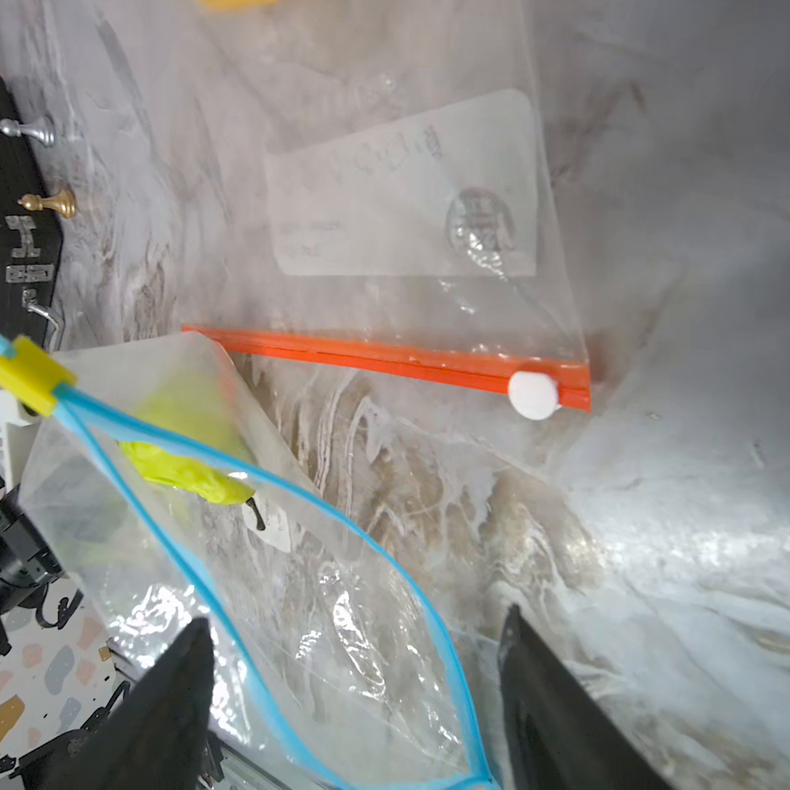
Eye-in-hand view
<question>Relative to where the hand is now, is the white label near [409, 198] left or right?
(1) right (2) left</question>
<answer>(1) right</answer>
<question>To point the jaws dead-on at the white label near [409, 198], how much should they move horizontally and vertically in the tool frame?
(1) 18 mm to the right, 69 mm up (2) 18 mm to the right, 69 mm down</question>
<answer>(1) 18 mm to the right, 69 mm up</answer>
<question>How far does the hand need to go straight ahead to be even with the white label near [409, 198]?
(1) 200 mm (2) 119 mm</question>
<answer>(2) 119 mm</answer>
